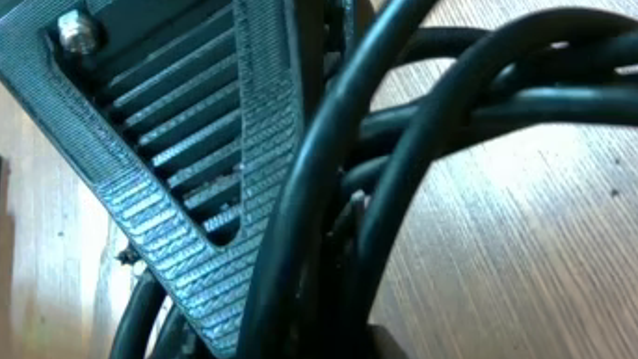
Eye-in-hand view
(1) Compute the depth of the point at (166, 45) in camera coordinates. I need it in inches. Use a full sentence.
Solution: The z-distance from the camera to the point at (166, 45) is 3.9 in.
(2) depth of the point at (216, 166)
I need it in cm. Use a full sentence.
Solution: The point at (216, 166) has a depth from the camera of 9.2 cm.
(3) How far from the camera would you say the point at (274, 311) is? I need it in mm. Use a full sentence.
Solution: From where the picture was taken, the point at (274, 311) is about 80 mm away.
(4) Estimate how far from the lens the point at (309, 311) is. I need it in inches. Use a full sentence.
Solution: From where the picture was taken, the point at (309, 311) is about 3.4 in away.
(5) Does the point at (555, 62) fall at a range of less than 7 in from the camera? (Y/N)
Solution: Y
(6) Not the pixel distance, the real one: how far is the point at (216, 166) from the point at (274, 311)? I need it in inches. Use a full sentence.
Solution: The straight-line distance between the point at (216, 166) and the point at (274, 311) is 1.0 in.
